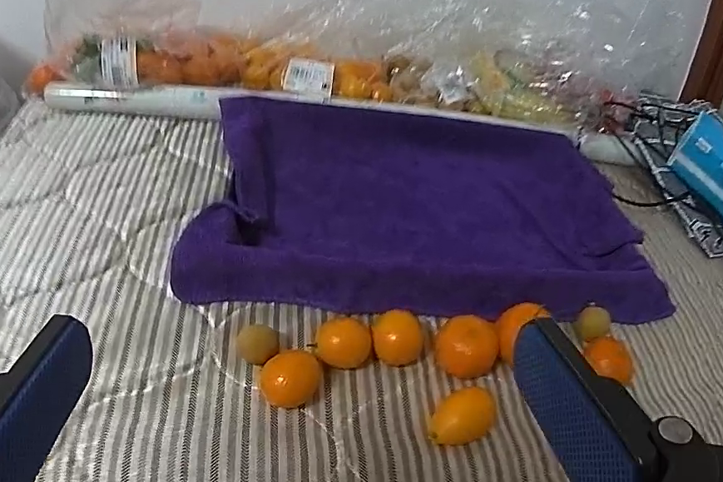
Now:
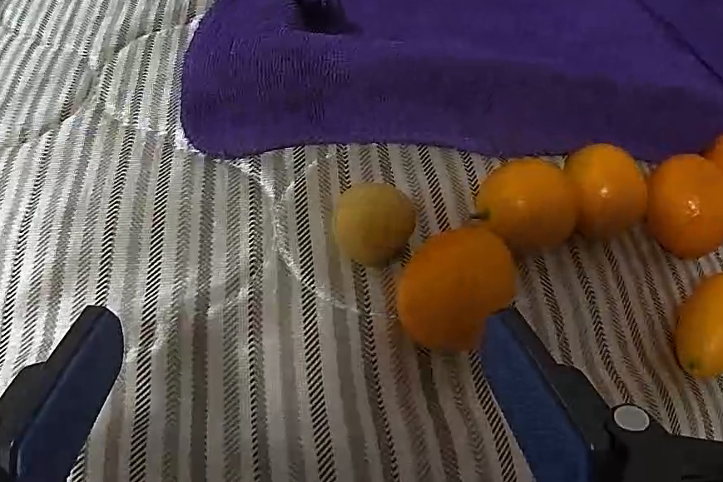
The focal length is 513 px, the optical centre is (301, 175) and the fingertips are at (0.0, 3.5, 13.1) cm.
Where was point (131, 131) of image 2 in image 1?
[143, 283]
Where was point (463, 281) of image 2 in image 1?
[288, 373]
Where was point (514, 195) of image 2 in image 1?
[333, 336]
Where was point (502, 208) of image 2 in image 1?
[324, 342]
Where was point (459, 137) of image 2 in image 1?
[321, 302]
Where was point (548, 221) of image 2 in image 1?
[353, 351]
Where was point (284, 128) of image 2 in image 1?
[223, 292]
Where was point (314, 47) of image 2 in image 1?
[239, 253]
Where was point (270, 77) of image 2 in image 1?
[216, 267]
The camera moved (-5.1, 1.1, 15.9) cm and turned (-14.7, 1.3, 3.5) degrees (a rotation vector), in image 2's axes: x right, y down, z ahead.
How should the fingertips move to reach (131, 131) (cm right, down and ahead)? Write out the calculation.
In image 1: (143, 283)
Lens distortion: too large to triangulate
Estimated depth ≈ 18.7 cm
Right of the camera ≈ -6.5 cm
Down from the camera ≈ -1.6 cm
Offset = (right, down, depth) - fingertips = (-6.5, -1.6, 18.7) - (0.0, 3.5, 13.1) = (-6.5, -5.1, 5.6) cm
Would closing now pinch that exact spot? no
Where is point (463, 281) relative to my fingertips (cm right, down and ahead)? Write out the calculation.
In image 1: (288, 373)
Lens distortion: small
With the camera's turn undone = (288, 373) rotated by (14.7, -1.3, -3.5) degrees = (285, 233)
Parallax in x = 285 - 463 = -178 px
Pixels from centre = 285 - 301 = -16 px
Depth = (focal length * move right - pixels from centre * move ahead) / parallax = (513 * (-5.1) - (-16) * 15.9) / (-178) = (-2616.3 - (-254.4)) / (-178) = -2361.9 / (-178) = 13.3 cm
Right of the camera ≈ 4.4 cm
Down from the camera ≈ 2.9 cm
Offset = (right, down, depth) - fingertips = (4.4, 2.9, 13.3) - (0.0, 3.5, 13.1) = (4.4, -0.6, 0.2) cm
Would closing now pinch that exact spot? maybe
